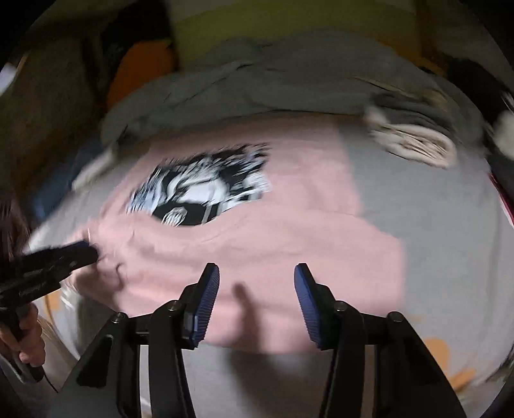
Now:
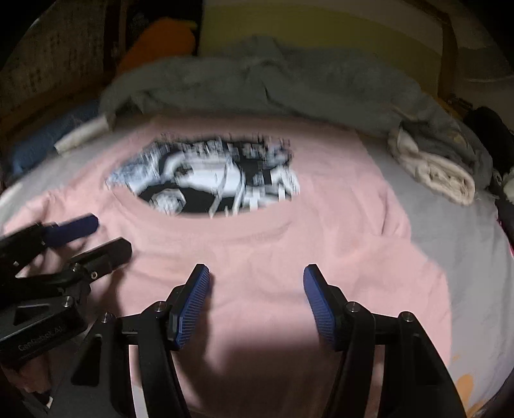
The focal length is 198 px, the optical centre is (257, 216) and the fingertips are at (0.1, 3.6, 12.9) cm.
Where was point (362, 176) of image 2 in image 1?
[326, 163]
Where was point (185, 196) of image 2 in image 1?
[186, 210]
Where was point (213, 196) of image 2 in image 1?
[204, 206]
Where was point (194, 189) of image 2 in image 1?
[189, 203]
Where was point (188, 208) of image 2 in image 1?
[188, 219]
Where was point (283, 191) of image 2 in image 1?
[257, 192]
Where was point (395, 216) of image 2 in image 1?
[350, 197]
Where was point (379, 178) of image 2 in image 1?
[342, 163]
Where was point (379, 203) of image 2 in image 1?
[335, 187]
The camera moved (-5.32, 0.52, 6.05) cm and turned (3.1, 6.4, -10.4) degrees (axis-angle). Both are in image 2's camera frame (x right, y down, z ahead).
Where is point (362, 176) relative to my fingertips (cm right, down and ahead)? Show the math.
In image 1: (326, 163)
Lens distortion: too large to triangulate
Depth by eye ~ 21.8 cm
Right of the camera ~ 13.1 cm
Down from the camera ~ -5.1 cm
From the fingertips = (right, down, depth) - fingertips = (13.1, -5.1, 21.8) - (0.1, 3.6, 12.9) = (13.0, -8.7, 8.9) cm
If I closed now, would that point be between the fingertips? no
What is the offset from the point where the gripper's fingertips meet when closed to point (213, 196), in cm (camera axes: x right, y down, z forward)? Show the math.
In image 1: (204, 206)
Lens distortion: small
Without the rotation = (204, 206) rotated by (-3.1, -6.4, 10.4) degrees = (182, 205)
Parallax in x = 182 - 213 = -31 px
Pixels from centre = 182 - 257 = -75 px
Depth = (focal length * move right - pixels from centre * move ahead) / parallax = (198 * (-5.32) - (-75) * 6.05) / (-31) = (-1053.36 - (-453.75)) / (-31) = -599.61 / (-31) = 19.3 cm
Right of the camera = (x - centre x) * depth / focal length = (213 - 257) * 19.3 / 198 = -4.3 cm
Down from the camera = (y - centre y) * depth / focal length = (196 - 216) * 19.3 / 198 = -1.9 cm
From the fingertips = (right, down, depth) - fingertips = (-4.3, -1.9, 19.3) - (0.1, 3.6, 12.9) = (-4.4, -5.5, 6.4) cm
If I closed now, would that point be between the fingertips? no
